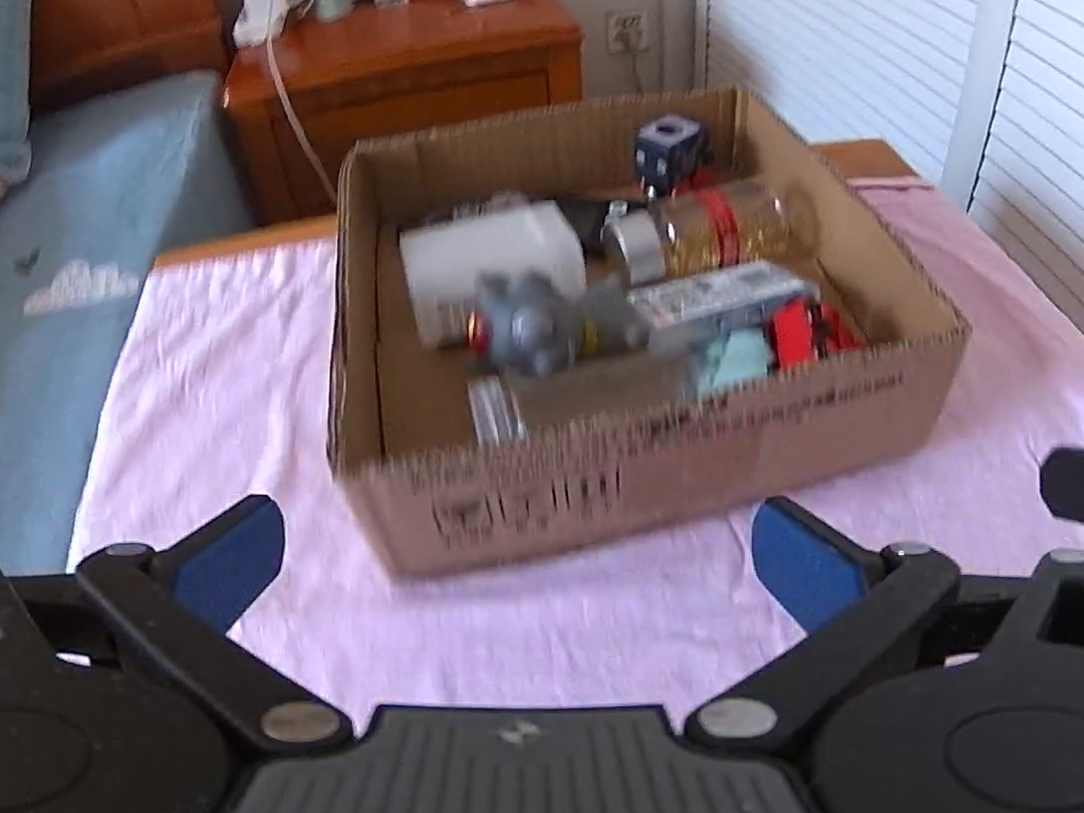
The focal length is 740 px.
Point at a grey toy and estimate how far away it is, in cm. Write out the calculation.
Location: (524, 326)
Opposite edges: (469, 319), (646, 333)
Span in pixels = √((646 − 469)² + (333 − 319)²) = 178 px
Actual span ≈ 7.6 cm
Depth = focal length × actual span / span in pixels = 740 × 7.6 / 178 = 31.6 cm
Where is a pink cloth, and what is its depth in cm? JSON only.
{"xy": [214, 411], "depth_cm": 37.1}
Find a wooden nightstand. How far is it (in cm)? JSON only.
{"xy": [429, 60], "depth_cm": 89.9}
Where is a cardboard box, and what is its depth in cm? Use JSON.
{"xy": [440, 501], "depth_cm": 25.1}
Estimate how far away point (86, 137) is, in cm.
86.2
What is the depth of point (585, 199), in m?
0.446
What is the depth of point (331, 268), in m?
0.451
